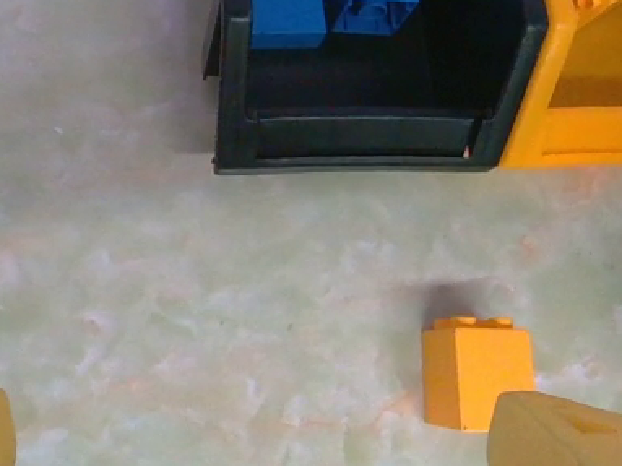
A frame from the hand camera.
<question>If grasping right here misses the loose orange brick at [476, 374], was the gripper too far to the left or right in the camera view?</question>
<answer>Left</answer>
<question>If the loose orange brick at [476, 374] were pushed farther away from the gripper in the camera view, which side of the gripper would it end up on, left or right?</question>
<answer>Right</answer>
